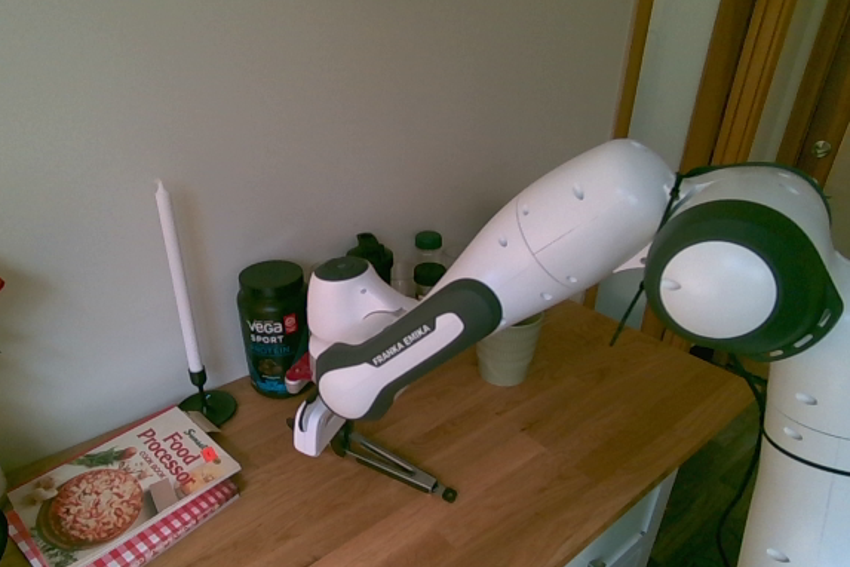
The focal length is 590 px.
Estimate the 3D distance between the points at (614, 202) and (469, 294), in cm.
14.6
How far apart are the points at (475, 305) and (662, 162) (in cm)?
19.2
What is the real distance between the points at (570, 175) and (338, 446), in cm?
57.1
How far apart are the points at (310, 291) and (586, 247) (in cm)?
35.8
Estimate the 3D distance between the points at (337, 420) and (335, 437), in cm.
7.2
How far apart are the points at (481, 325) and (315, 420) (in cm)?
31.5
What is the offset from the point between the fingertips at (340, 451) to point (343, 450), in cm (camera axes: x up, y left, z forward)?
0.8, -0.6, -2.5
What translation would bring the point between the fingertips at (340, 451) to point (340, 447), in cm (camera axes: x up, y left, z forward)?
1.3, -0.2, -2.6
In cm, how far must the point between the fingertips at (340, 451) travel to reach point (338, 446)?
3.2
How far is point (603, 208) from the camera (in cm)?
47.1
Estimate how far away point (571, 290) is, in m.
0.54
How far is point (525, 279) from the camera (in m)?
0.54
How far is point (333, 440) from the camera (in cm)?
91.1
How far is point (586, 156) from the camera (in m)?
0.49
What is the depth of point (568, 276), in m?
0.52
